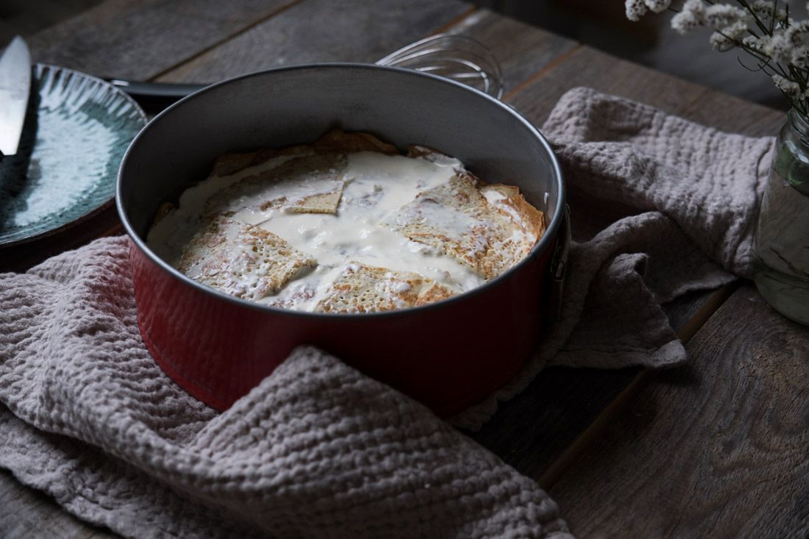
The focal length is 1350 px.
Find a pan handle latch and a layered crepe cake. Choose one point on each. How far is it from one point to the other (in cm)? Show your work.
Pan handle latch: at (560, 265), depth ≈ 70.5 cm
Layered crepe cake: at (345, 228), depth ≈ 76.0 cm
Gap across the image ≈ 11.6 cm
Depth gap = 76.0 - 70.5 = 5.5 cm
Distance = sqrt(gap across the image^2 + depth gap^2) = sqrt(11.6^2 + 5.5^2) = 12.8 cm
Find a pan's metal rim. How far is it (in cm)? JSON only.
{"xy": [329, 315], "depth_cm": 63.5}
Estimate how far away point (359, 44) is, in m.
1.005
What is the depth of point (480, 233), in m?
0.763
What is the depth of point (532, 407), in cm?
71.1
